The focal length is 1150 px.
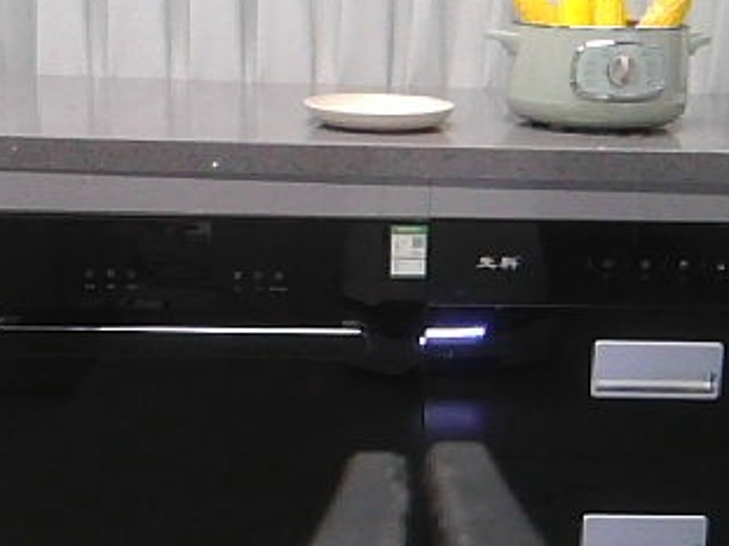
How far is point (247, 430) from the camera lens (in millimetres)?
1441

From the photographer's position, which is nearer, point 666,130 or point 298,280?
point 298,280

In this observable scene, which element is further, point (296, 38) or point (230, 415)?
point (296, 38)

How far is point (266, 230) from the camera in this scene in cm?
138.4

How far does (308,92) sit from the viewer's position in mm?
1864

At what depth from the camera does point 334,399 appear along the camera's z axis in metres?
1.437

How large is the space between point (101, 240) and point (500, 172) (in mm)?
475

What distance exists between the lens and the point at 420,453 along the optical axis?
1462 millimetres

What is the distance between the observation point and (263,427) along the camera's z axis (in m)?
1.441

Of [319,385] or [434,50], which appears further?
[434,50]

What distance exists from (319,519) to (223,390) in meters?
0.211

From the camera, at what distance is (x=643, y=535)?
1505 mm

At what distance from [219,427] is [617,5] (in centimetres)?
78.4

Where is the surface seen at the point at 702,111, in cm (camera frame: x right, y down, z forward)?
(51.0, -24.4, 173.1)

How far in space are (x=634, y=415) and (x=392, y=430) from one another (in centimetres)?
30.4

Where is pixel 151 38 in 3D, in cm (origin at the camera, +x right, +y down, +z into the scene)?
(-35.4, -39.2, 194.7)

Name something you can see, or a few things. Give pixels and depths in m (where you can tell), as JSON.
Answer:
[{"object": "grey countertop", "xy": [64, 104]}, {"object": "grey-green pot", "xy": [596, 73], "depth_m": 1.420}, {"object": "cream plate", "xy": [378, 111], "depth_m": 1.560}]

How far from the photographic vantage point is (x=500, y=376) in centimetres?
143.9
